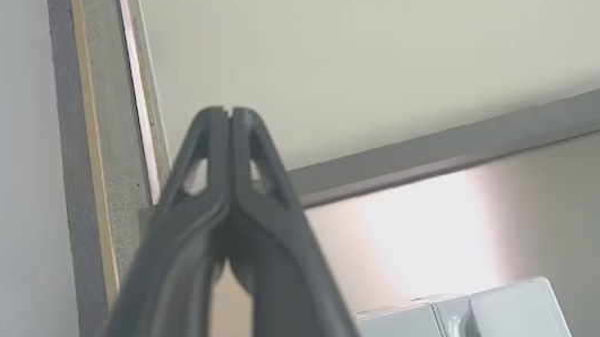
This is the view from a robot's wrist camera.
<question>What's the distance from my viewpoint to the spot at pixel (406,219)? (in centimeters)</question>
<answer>Roughly 156 cm.</answer>
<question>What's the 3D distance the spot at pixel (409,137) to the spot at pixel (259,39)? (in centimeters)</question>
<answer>Roughly 55 cm.</answer>
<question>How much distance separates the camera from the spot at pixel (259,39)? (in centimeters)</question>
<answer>Roughly 175 cm.</answer>
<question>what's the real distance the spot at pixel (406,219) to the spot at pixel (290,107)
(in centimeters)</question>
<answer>Roughly 46 cm.</answer>
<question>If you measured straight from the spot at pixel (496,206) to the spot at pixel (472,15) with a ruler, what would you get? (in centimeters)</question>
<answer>Roughly 57 cm.</answer>
